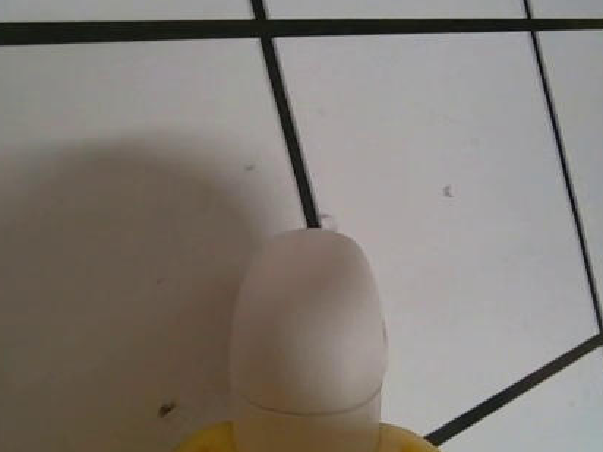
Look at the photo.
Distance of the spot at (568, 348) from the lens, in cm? ~17 cm
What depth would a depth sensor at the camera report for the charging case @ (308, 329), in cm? ~7 cm
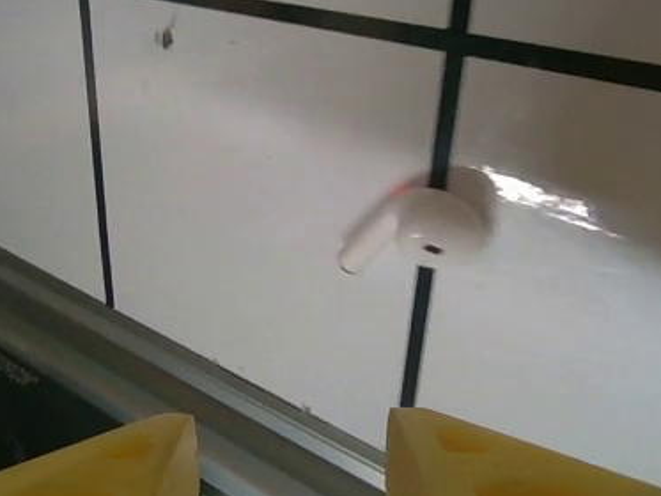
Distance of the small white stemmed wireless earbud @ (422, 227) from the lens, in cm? ~14 cm
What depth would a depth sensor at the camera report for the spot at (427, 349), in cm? ~15 cm
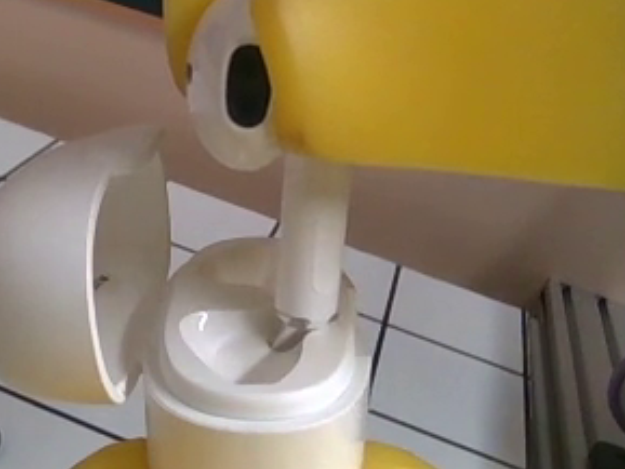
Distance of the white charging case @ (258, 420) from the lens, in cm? ~7 cm
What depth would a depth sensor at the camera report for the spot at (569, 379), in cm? ~62 cm
